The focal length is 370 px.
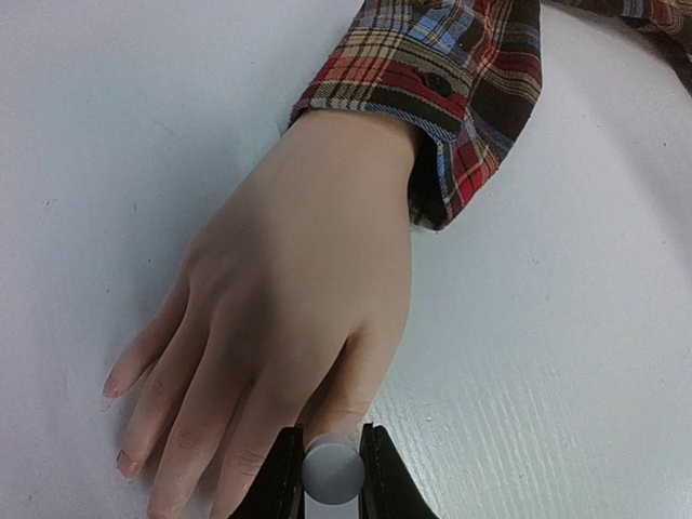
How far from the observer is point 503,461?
133 mm

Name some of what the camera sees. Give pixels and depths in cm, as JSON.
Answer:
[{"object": "round grey-white cap", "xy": [333, 473], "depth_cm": 6.9}, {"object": "red plaid sleeve", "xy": [453, 76], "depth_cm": 13.6}, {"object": "nails", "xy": [125, 466], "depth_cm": 11.3}]

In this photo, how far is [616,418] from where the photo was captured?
140 millimetres

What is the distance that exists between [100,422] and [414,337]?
14.3 cm

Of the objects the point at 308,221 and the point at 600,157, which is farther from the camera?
the point at 600,157

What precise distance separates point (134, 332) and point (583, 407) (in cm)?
21.3

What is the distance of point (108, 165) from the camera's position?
0.165m

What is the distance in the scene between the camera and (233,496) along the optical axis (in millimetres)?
105

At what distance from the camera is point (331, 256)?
0.121 metres

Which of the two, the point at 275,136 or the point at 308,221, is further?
the point at 275,136

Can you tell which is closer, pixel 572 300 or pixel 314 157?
pixel 314 157

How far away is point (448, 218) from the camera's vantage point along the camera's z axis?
142 millimetres

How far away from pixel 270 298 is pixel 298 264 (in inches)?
0.57

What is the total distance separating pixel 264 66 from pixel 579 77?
229 millimetres

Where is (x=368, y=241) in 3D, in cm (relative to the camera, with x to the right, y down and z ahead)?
(1.1, -0.4, 12.6)

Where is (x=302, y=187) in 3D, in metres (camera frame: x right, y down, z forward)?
(-0.012, -0.023, 0.126)

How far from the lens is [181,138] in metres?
0.172

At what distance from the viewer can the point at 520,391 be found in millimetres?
143
